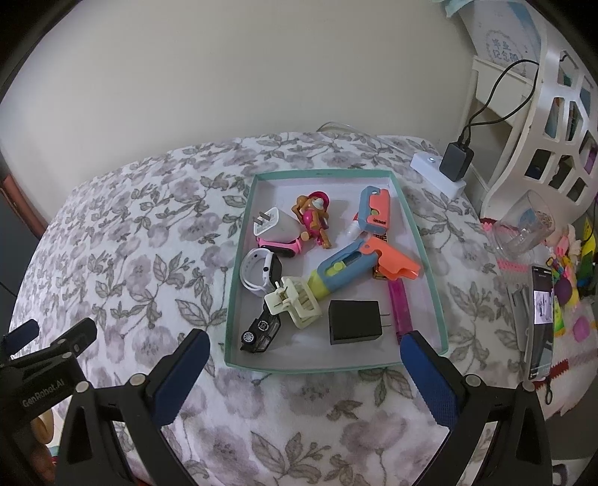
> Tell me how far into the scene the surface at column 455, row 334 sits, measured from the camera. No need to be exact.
about 23 cm
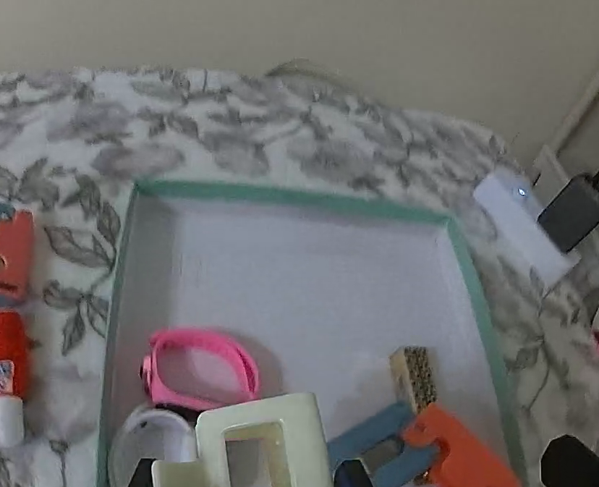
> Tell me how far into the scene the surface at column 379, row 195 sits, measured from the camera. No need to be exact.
about 37 cm
